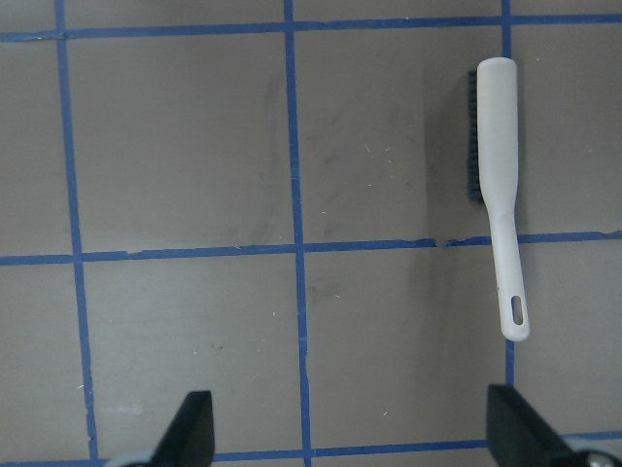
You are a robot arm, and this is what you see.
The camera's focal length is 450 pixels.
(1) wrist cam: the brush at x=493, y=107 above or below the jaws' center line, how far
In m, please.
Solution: Up by 0.153 meters
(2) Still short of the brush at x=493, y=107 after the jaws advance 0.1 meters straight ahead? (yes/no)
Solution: Yes
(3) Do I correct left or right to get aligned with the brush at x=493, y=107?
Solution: Right
